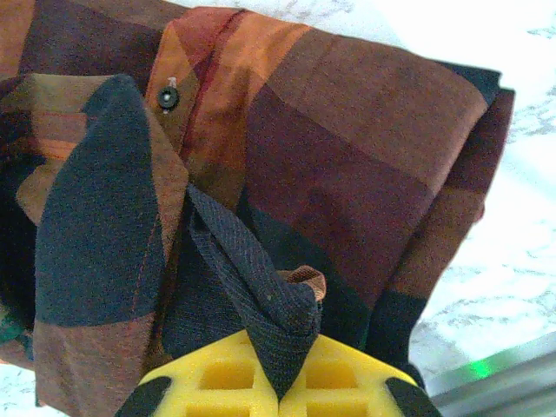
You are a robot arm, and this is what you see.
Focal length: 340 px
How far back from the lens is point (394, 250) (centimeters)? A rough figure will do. 14 cm from the camera.
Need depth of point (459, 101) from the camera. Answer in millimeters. About 139 mm from the camera.
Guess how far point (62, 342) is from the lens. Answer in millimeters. 107 mm.
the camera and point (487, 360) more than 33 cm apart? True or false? False.
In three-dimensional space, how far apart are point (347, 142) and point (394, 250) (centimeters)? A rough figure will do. Just about 5 cm.
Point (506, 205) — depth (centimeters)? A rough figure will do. That's 18 cm.
